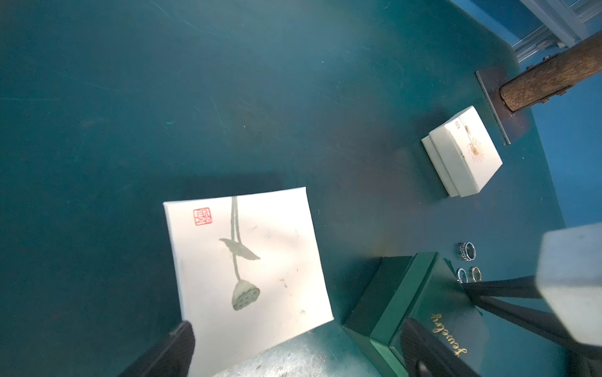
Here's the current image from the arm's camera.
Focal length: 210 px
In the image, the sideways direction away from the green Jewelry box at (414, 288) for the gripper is left.
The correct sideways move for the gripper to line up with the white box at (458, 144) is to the right.
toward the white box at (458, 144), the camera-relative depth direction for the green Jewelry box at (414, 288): farther
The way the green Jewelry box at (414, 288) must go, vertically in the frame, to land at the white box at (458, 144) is up.
